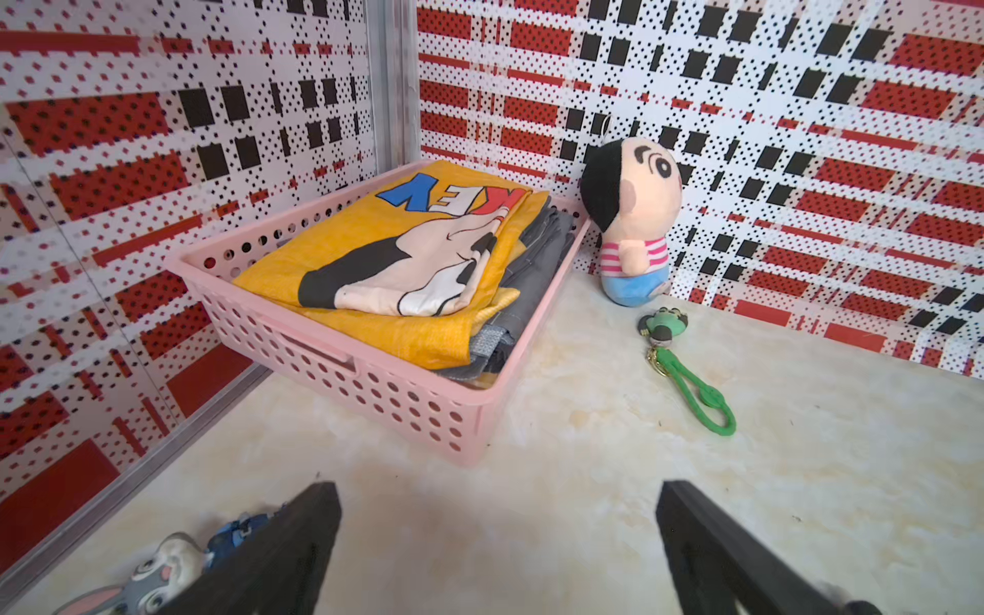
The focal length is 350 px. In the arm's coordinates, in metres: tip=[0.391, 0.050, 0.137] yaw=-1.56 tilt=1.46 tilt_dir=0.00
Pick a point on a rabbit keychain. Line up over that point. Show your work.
Rabbit keychain: at (154, 580)
Where the gripper would land: below the image
Gap right in the image: about -0.139 m
Gap up in the image: about 0.013 m
Image right, in the arm's axes = (cos(yaw), sin(yaw)) = (cos(-1.56), sin(-1.56)) = (0.011, -1.000)
Image up, in the arm's axes = (-sin(yaw), cos(yaw)) = (1.000, 0.011)
Move = gap right * image right + gap up * image up = -0.139 * (0.011, -1.000) + 0.013 * (1.000, 0.011) = (0.011, 0.139) m
Target = tip + move = (0.391, 0.050) + (0.011, 0.139) = (0.402, 0.189) m
Length of the move = sqrt(0.011^2 + 0.139^2) = 0.139 m
Lined up before moving (within 0.02 m)? 0.139 >= 0.02, so no
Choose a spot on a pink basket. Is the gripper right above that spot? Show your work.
Pink basket: at (373, 393)
Where the gripper would land: below the image
Gap right in the image: about -0.072 m
Gap up in the image: about 0.112 m
Image right, in the arm's axes = (cos(yaw), sin(yaw)) = (cos(-1.56), sin(-1.56)) = (0.011, -1.000)
Image up, in the arm's axes = (-sin(yaw), cos(yaw)) = (1.000, 0.011)
Move = gap right * image right + gap up * image up = -0.072 * (0.011, -1.000) + 0.112 * (1.000, 0.011) = (0.111, 0.073) m
Target = tip + move = (0.391, 0.050) + (0.111, 0.073) = (0.502, 0.123) m
Length of the move = sqrt(0.111^2 + 0.073^2) = 0.133 m
Lined up (within 0.02 m)? 0.133 >= 0.02, so no
